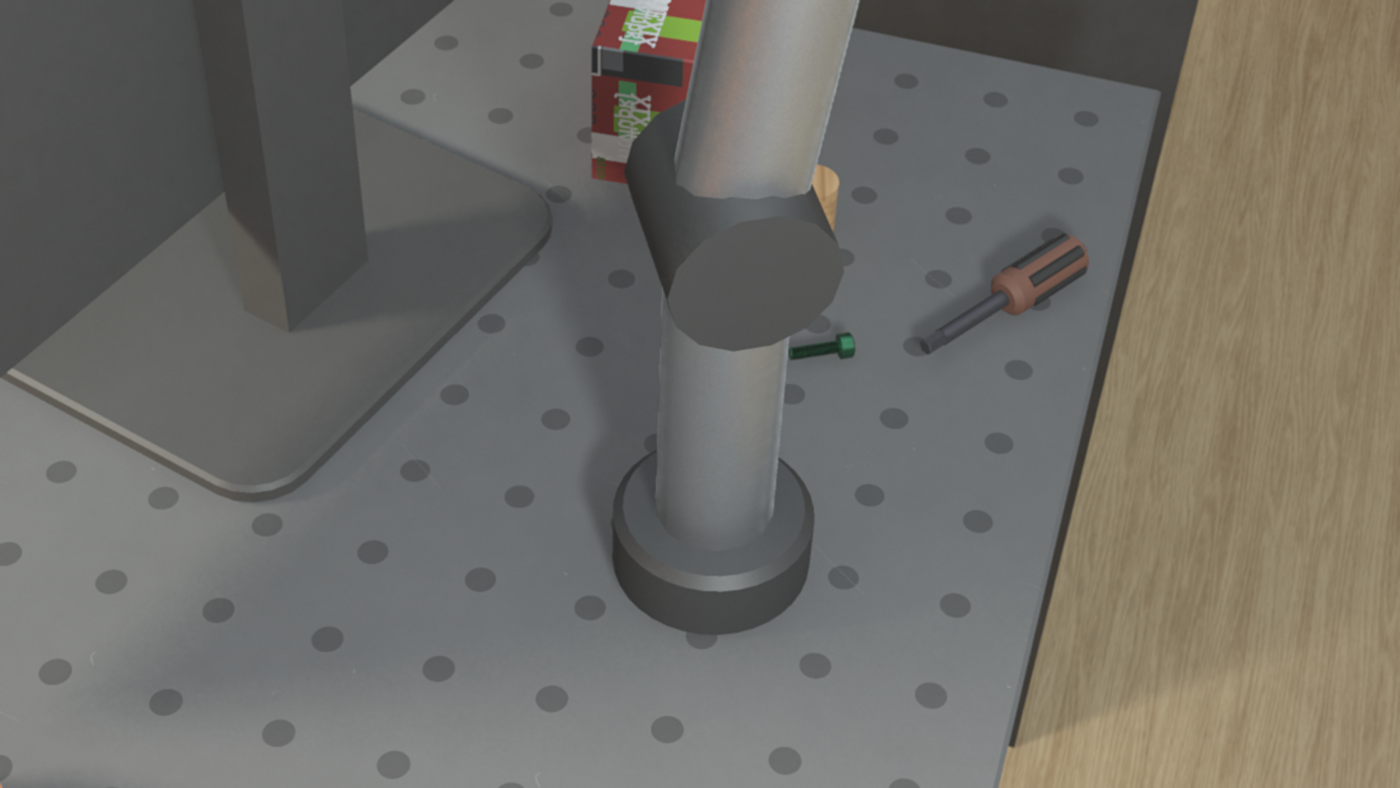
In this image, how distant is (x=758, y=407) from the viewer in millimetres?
770

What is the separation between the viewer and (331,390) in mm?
906

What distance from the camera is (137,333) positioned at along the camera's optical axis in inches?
36.44

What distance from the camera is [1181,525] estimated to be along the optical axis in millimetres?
2115

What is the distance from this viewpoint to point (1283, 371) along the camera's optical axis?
2267 mm

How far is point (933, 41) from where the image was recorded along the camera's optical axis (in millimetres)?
1418

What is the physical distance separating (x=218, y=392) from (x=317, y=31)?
0.159 meters

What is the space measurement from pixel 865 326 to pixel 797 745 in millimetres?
226

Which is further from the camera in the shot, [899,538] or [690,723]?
[899,538]

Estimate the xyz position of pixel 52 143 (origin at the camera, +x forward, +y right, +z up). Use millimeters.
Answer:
(784, -235, 91)

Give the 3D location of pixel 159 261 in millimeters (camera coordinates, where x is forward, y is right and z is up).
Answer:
(957, -239, 59)

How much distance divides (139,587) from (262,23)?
224 millimetres

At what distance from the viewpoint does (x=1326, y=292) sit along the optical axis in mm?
2353

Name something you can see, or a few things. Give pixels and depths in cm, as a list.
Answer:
- bolt [826, 348]: 93.8 cm

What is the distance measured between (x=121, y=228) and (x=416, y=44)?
28.2 cm

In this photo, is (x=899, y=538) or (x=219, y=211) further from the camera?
(x=219, y=211)

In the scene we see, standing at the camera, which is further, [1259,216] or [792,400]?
[1259,216]

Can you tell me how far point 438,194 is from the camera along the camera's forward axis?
3.261 ft
